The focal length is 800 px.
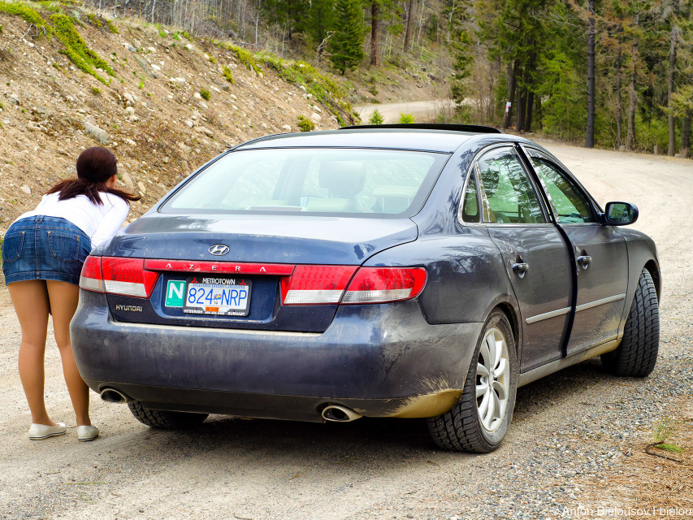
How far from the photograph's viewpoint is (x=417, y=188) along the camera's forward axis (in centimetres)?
399

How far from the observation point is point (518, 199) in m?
4.71

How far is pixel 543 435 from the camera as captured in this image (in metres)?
4.38

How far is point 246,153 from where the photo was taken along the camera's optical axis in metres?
4.73

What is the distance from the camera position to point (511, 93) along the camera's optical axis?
52951mm

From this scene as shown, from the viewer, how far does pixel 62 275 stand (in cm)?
435

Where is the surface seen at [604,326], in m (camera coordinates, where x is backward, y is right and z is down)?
(-5.36, 1.72, 0.44)

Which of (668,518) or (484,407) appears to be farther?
(484,407)

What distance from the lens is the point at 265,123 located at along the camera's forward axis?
20010 millimetres

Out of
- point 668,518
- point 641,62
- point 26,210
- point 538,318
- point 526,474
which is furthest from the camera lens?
point 641,62

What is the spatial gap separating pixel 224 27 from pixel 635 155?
31.4 m

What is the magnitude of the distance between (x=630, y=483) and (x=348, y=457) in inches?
53.1

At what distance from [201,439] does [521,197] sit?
91.3 inches

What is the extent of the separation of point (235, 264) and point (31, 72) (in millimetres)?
12929

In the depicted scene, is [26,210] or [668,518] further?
[26,210]

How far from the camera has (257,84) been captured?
2168 centimetres

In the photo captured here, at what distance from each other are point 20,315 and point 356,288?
7.03 ft

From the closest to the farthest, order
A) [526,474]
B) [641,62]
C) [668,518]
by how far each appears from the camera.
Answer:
[668,518] < [526,474] < [641,62]

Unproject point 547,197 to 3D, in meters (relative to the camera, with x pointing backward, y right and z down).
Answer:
(-5.02, 1.26, -0.39)

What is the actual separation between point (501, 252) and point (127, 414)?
8.35 ft

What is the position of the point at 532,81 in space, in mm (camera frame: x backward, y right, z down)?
(-53756, 12488, -11968)

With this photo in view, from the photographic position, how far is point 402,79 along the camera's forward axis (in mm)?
72478
